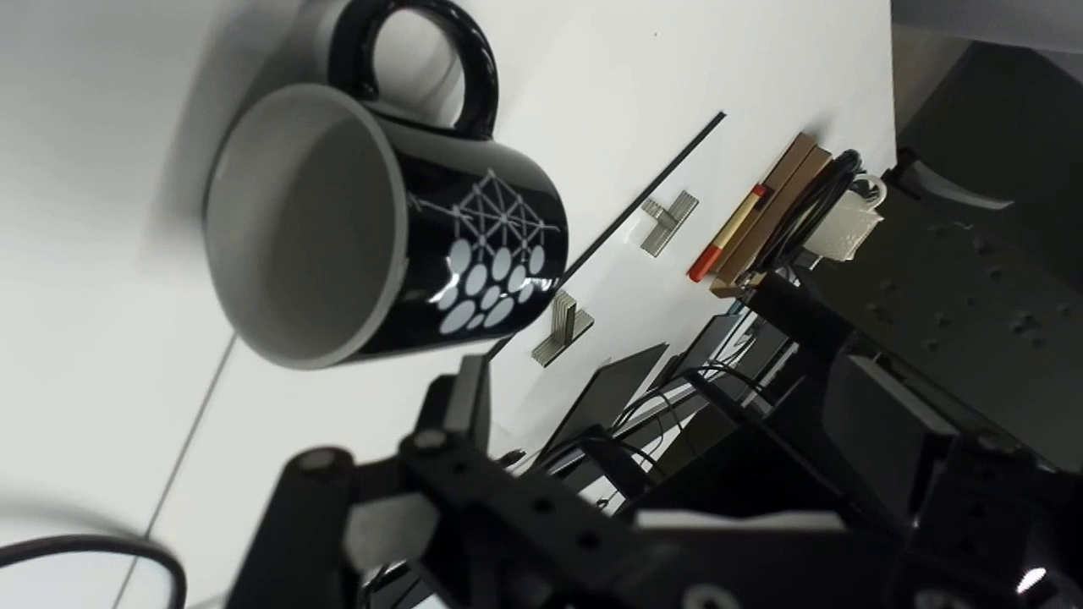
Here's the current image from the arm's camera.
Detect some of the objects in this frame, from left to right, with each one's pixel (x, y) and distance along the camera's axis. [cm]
- black mug: [338, 229], 23.2 cm
- gray metal bracket: [569, 322], 49.2 cm
- gray metal bracket: [670, 220], 51.3 cm
- red and yellow marker: [713, 251], 75.4 cm
- brown cardboard box: [744, 254], 77.4 cm
- coiled black cable: [784, 245], 79.8 cm
- brown cardboard box: [803, 144], 73.3 cm
- white cup: [838, 237], 101.8 cm

